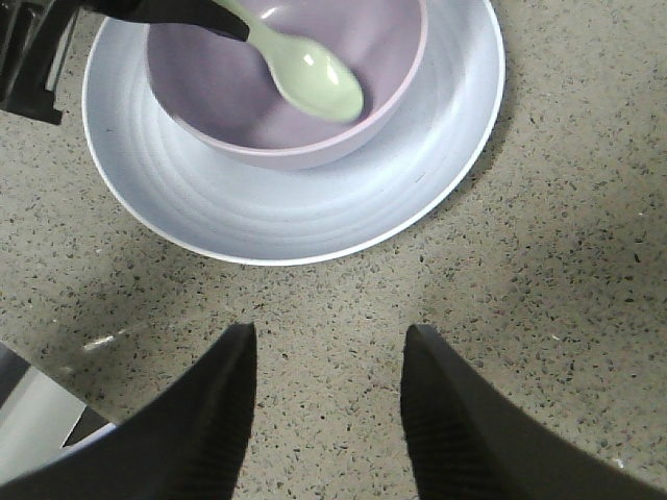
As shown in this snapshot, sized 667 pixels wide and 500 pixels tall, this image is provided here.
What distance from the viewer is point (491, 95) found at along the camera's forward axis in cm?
24.4

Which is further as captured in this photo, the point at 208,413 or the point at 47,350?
the point at 47,350

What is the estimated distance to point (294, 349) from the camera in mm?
246

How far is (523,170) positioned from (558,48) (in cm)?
8.1

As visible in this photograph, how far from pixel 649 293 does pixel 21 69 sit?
0.876 feet

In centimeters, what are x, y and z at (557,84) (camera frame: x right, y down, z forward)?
(12.1, -8.1, 28.2)

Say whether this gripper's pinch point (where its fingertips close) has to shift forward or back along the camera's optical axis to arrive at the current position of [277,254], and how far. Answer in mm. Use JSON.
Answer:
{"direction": "forward", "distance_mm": 116}

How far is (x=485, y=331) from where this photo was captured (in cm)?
23.9

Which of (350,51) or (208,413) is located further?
(350,51)

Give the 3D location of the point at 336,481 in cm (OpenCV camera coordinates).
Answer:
(0.1, 11.0, 22.8)

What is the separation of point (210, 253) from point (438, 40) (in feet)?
0.549

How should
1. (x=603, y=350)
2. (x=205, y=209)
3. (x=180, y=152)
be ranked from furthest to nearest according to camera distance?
(x=180, y=152) > (x=205, y=209) > (x=603, y=350)

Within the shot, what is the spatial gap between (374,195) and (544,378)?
11.4cm

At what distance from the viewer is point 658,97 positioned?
274mm

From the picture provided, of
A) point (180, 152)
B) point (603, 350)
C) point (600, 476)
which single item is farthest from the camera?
point (180, 152)

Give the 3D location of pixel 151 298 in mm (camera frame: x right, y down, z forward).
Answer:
(-93, 33, 263)

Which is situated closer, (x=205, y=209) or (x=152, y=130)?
(x=205, y=209)

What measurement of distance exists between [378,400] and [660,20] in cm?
26.2

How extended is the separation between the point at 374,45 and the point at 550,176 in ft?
0.384

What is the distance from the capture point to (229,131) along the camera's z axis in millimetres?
266

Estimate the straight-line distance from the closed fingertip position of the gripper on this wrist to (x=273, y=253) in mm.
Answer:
122

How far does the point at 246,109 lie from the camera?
0.285 m

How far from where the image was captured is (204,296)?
26.0 centimetres

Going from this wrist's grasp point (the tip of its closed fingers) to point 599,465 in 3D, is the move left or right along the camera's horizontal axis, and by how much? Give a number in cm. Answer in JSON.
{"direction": "right", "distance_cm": 3.5}

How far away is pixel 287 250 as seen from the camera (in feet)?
0.787

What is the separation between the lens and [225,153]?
0.740 ft

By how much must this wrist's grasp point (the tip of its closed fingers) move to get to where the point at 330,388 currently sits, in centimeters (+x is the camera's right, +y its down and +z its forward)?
(-0.1, 4.2, 11.8)
